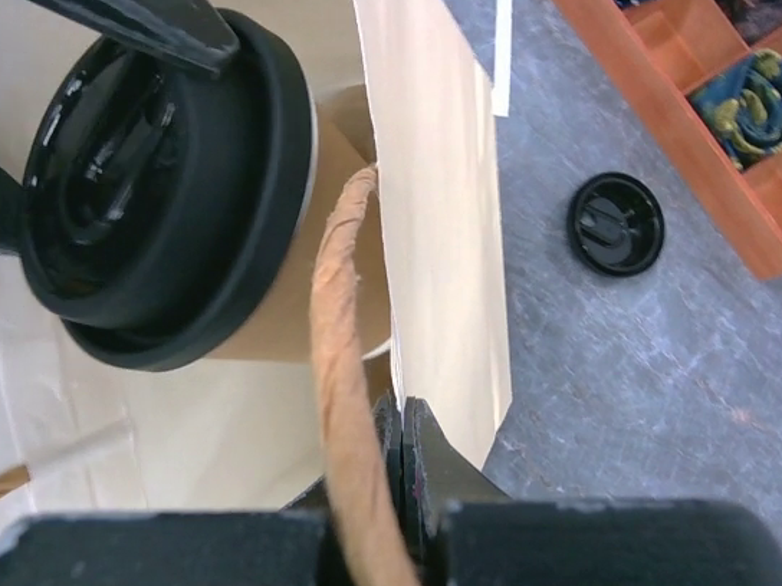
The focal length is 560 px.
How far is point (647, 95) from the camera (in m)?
0.482
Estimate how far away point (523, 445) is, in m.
0.445
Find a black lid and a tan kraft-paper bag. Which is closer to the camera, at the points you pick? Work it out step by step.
Black lid: at (614, 221), depth ≈ 48.1 cm
Tan kraft-paper bag: at (222, 437), depth ≈ 24.5 cm
Depths: 24.5 < 48.1
Closer to the camera: tan kraft-paper bag
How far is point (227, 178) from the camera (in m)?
0.109
